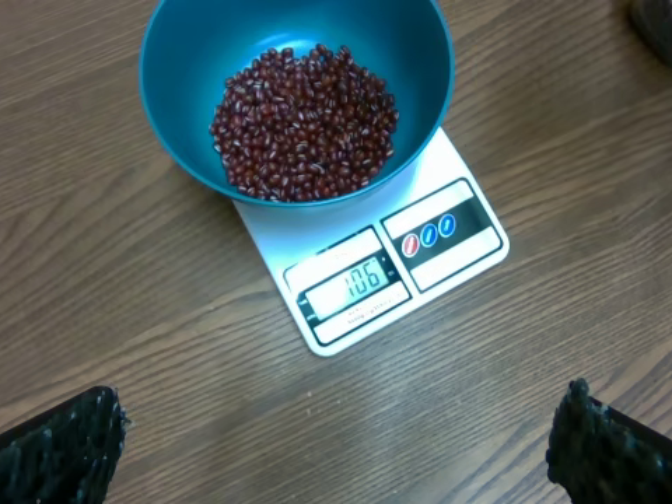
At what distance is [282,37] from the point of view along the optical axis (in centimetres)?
31.2

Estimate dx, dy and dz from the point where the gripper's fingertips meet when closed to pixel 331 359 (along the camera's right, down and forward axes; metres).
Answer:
(-0.004, 0.037, 0.206)

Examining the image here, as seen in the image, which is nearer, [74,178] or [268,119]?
[268,119]

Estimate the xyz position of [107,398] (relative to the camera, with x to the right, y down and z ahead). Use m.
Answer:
(-0.046, 0.029, 0.091)

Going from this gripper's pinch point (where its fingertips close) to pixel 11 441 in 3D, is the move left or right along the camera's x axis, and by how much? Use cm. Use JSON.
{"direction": "left", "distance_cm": 5.0}

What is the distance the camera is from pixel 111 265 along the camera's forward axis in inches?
12.52

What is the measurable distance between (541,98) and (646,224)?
122 mm

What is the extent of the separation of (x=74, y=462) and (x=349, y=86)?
26.5 cm

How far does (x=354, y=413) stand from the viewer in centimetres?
29.3

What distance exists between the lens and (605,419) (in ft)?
0.26

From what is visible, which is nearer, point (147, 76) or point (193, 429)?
point (147, 76)

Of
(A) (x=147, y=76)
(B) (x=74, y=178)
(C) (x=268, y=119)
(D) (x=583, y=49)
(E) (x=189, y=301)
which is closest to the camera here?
(A) (x=147, y=76)

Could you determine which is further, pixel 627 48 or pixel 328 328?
pixel 627 48

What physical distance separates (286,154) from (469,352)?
0.18 metres

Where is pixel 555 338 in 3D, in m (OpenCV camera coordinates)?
(0.149, 0.058, 0.304)

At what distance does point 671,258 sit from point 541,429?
15.6 centimetres

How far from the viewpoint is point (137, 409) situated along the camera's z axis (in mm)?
294

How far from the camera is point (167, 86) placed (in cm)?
25.8

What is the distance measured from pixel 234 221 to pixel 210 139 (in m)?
0.06

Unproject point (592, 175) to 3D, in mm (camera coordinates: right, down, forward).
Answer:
(192, -57, 334)

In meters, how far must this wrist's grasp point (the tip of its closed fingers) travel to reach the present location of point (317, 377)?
0.21

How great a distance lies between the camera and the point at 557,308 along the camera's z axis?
0.31 m

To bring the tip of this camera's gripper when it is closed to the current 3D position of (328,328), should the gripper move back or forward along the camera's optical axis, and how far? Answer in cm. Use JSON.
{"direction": "forward", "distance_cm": 19.6}

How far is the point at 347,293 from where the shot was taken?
29.7 cm

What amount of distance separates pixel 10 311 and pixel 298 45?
0.27 m

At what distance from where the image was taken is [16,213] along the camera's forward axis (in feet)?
1.07

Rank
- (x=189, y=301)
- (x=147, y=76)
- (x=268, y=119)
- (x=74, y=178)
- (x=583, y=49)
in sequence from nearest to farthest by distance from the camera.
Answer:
1. (x=147, y=76)
2. (x=268, y=119)
3. (x=189, y=301)
4. (x=74, y=178)
5. (x=583, y=49)
